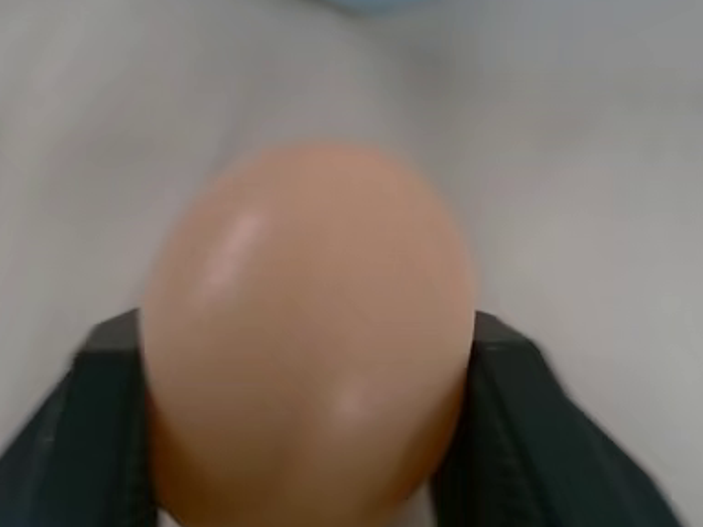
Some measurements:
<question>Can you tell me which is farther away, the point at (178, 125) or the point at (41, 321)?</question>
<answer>The point at (178, 125)</answer>
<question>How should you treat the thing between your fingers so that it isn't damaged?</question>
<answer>Grip gently and avoid squeezing</answer>
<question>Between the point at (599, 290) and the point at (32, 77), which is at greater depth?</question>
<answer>The point at (32, 77)</answer>
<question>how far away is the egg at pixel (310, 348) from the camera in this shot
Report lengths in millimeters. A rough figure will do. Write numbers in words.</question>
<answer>Sixty-nine millimetres</answer>
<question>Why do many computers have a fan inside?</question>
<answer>A fan moves air through the computer to keep its parts from overheating.</answer>
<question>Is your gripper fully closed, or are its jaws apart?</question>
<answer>Its jaws are apart</answer>
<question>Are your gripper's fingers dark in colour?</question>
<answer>Yes, they're dark</answer>
